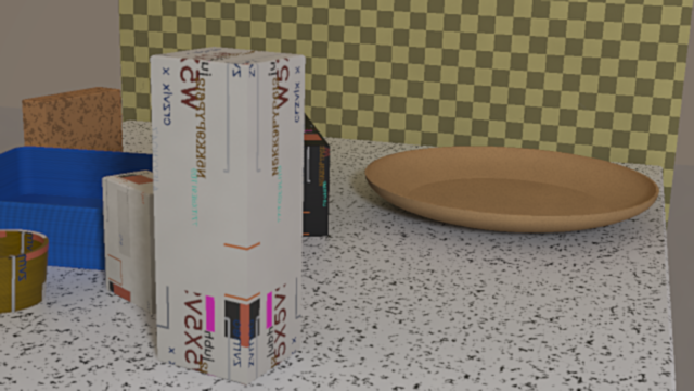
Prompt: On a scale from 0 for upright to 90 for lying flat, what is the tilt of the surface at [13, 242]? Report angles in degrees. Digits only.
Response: 6

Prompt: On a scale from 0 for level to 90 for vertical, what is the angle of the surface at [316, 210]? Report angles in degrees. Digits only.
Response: 90

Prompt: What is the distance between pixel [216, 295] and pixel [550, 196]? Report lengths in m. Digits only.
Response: 0.38

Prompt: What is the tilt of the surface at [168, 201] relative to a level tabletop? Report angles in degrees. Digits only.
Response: 90

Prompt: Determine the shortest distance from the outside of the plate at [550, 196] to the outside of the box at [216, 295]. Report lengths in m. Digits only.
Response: 0.19

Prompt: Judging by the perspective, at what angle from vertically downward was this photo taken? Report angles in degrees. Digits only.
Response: 75

